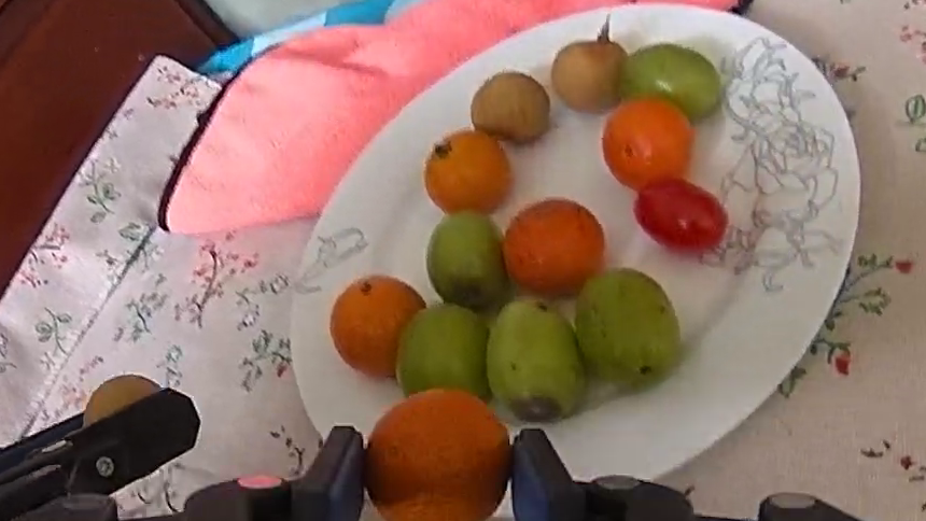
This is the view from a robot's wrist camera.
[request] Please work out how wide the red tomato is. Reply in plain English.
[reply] roughly 0.8 inches
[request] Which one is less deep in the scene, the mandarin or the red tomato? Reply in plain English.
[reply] Pretty sure it's the mandarin.
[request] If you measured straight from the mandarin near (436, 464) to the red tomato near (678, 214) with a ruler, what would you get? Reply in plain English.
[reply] About 5.0 inches, straight-line.
